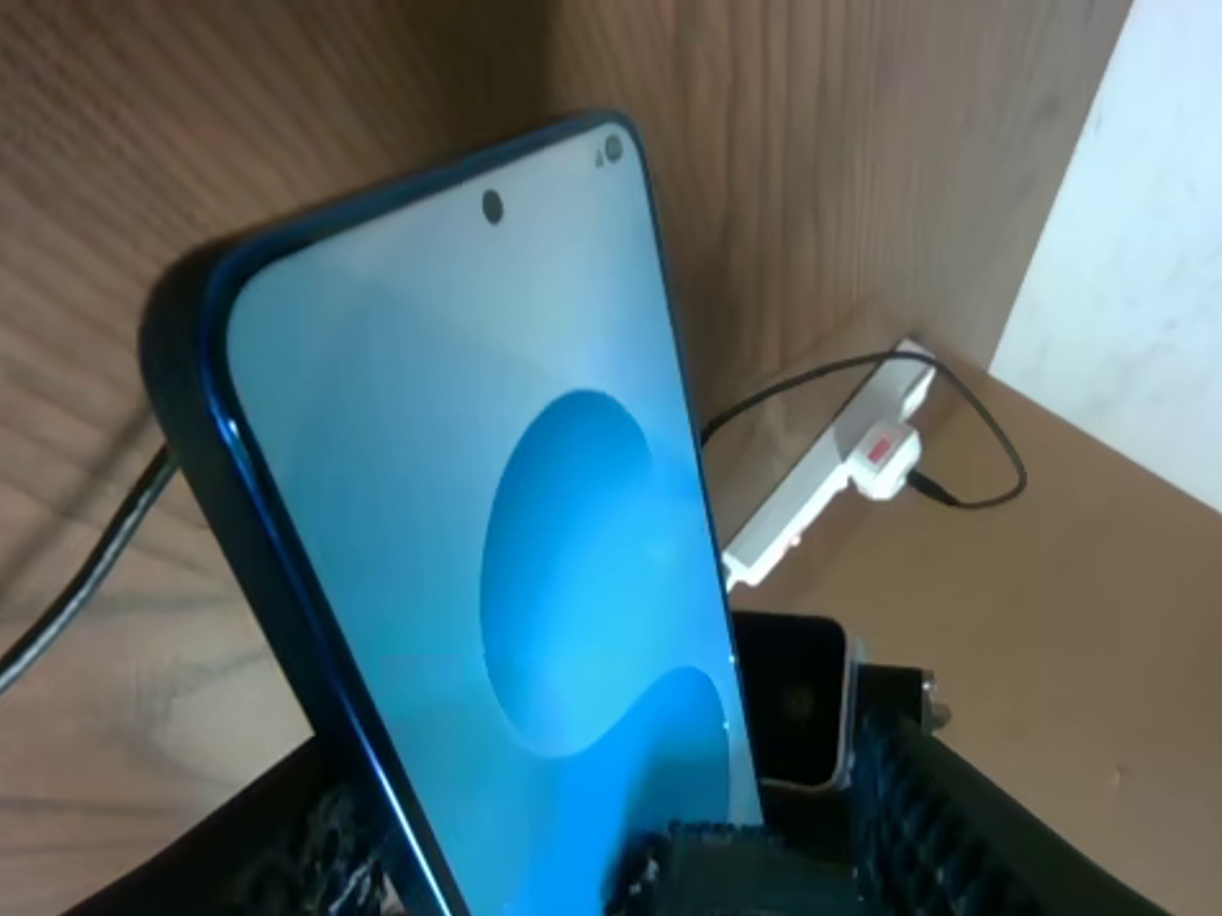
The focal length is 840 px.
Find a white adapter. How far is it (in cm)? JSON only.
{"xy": [869, 447], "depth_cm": 55.8}
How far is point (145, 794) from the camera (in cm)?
24.7
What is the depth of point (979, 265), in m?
0.634
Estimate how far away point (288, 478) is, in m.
0.063
